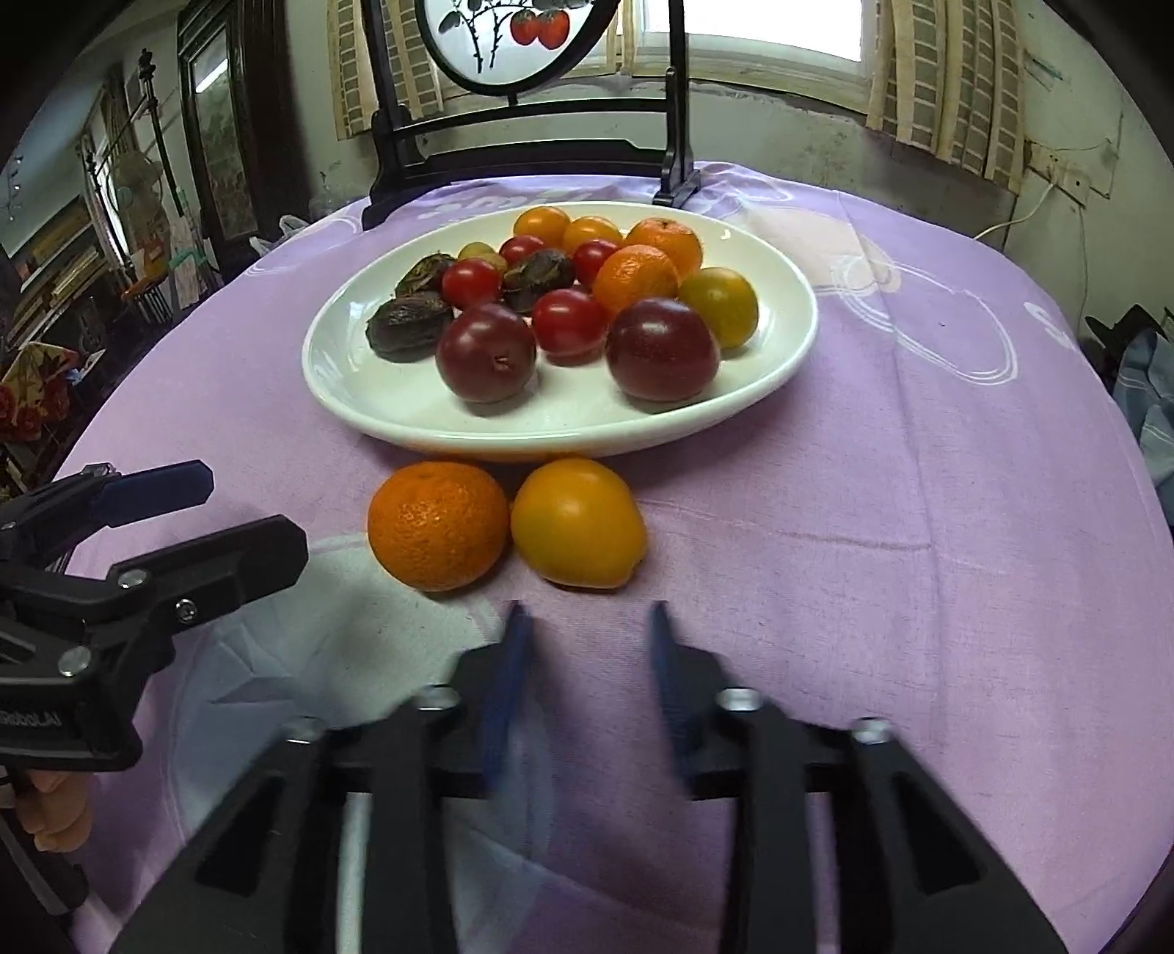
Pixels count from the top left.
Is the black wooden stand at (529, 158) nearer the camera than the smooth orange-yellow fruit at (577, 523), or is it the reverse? smooth orange-yellow fruit
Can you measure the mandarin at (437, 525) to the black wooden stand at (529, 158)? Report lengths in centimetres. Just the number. 44.6
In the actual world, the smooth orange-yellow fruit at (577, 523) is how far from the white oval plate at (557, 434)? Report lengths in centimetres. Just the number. 2.6
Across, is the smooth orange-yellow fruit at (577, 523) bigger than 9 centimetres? No
